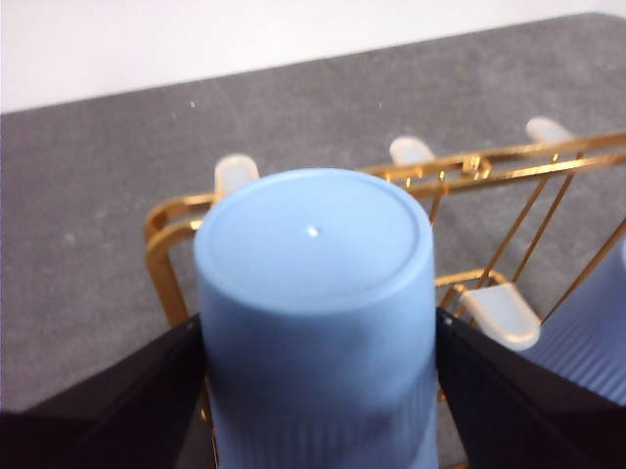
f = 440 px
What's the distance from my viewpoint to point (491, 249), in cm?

It's roughly 38.2 centimeters from the lens.

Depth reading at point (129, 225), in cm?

Around 38.4 centimeters.

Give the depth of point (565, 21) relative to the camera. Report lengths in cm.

About 73.2 centimeters from the camera.

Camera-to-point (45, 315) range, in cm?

The camera is 31.9 centimeters from point (45, 315).

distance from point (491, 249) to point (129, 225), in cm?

They're about 31.1 centimeters apart.

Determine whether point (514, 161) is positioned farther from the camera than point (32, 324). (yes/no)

no

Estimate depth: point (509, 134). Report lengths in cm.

Somewhere near 50.0 centimeters.

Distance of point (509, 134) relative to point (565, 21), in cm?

Straight line: 38.4 centimeters.

